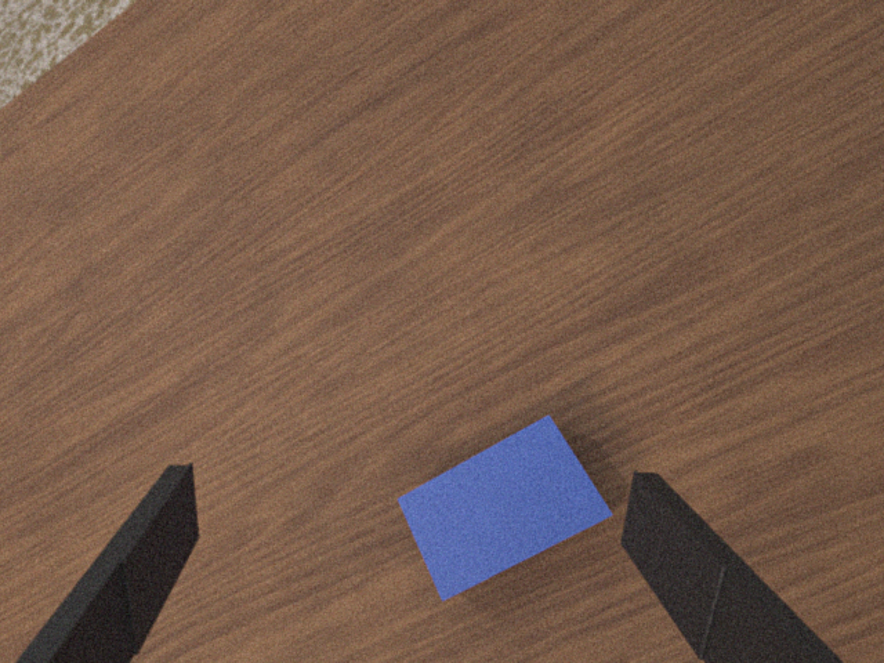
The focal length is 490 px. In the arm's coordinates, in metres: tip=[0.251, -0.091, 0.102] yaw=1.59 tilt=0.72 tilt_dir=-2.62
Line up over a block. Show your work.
Block: pixel (502, 507)
Where the gripper would land if it went straight down: (489, 506)
Error right in the image ≈ 0.006 m
Error up in the image ≈ -0.001 m
Image right, in the arm's axes = (cos(yaw), sin(yaw)) = (cos(1.59), sin(1.59)) = (-0.019, 1.000)
Image up, in the arm's axes = (-sin(yaw), cos(yaw)) = (-1.000, -0.019)
Move = error right * image right + error up * image up = 0.006 * (-0.019, 1.000) + (-0.001) * (-1.000, -0.019) = (0.001, 0.006) m
Goal = tip + move = (0.251, -0.091) + (0.001, 0.006) = (0.252, -0.085) m
Distance to move = sqrt(0.001^2 + 0.006^2) = 0.006 m
Already lined up (within 0.02 m)? 0.006 < 0.02, so yes
